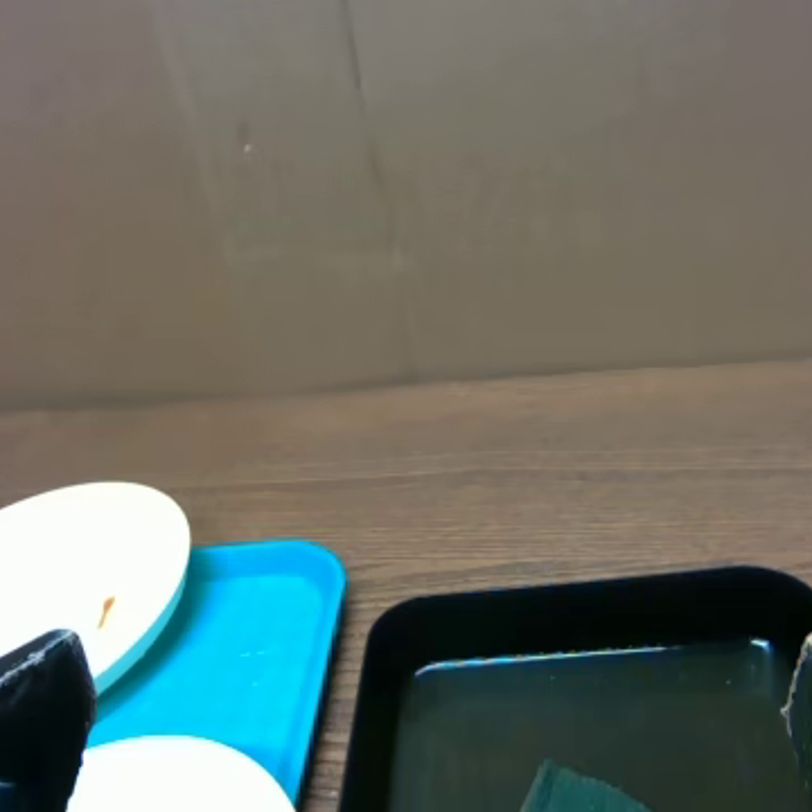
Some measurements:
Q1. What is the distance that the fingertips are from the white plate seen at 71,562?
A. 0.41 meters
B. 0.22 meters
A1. A

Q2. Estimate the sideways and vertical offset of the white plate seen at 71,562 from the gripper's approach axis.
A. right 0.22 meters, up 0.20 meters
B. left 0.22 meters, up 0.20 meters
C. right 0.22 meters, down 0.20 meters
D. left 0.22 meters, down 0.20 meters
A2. D

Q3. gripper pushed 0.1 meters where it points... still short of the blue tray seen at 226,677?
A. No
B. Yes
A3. B

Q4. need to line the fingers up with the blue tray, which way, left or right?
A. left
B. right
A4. A

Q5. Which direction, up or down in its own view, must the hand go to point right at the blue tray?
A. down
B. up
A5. A

